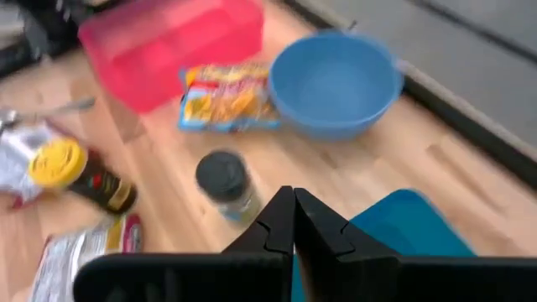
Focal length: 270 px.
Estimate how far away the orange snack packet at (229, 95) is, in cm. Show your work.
Actual size ≈ 8.9 cm
Endpoints: (229, 66), (229, 131)
Apparent size = 131 - 66 = 65 px
Depth = focal length * actual size / apparent size = 270 * 8.9 / 65 = 37.0 cm
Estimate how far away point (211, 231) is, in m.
0.32
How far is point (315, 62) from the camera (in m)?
0.38
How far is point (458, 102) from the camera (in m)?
0.35
